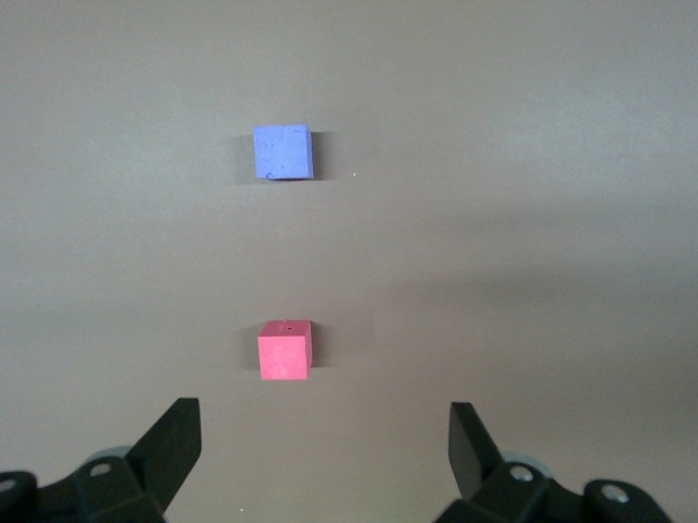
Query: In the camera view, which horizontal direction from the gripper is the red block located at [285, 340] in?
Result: Left.
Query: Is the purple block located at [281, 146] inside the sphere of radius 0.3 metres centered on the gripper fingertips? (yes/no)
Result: No.
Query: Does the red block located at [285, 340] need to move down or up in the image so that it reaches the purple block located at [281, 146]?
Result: Up.
